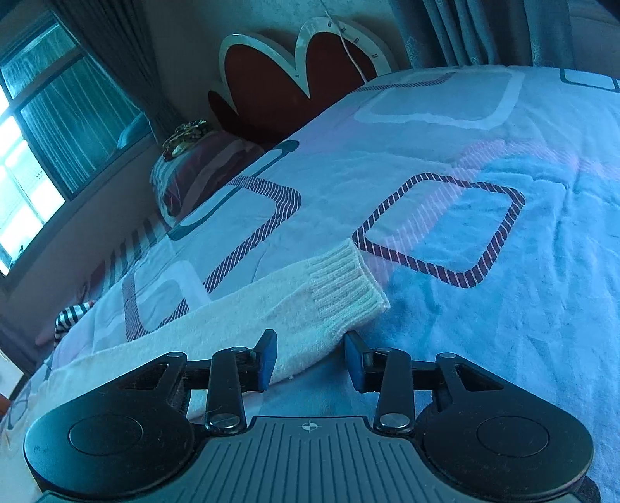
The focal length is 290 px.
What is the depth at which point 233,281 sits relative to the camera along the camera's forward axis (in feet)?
0.824

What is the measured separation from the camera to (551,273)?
12.4 cm

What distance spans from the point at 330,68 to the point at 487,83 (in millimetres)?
582

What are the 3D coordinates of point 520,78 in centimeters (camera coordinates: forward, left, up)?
(28.4, -32.7, 29.3)

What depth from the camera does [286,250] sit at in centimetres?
24.7

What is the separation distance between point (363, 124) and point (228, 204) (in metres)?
0.226

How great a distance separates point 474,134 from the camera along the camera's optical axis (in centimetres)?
24.9

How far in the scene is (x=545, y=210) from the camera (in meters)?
0.151

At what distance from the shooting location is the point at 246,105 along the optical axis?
1.298m

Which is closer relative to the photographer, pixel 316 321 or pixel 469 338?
pixel 469 338

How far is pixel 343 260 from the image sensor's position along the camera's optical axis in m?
0.205

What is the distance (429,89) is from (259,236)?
1.235ft

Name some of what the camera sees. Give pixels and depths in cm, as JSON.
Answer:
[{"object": "ribbed cuff", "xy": [344, 286], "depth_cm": 18.8}]

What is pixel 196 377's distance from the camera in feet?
0.283

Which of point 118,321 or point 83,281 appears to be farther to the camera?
point 83,281

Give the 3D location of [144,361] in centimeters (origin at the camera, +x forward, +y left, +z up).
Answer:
(22.8, 15.2, -8.7)

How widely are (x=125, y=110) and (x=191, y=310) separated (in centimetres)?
208.8

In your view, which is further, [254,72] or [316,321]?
[254,72]
